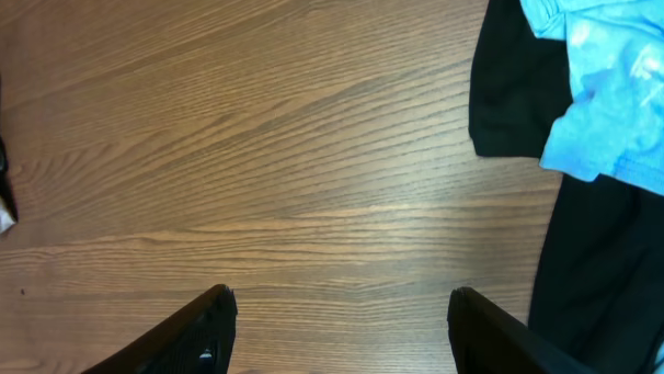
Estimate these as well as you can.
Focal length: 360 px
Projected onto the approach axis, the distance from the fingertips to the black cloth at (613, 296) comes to 14 centimetres.
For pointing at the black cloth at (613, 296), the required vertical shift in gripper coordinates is down.
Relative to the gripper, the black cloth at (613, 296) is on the right.
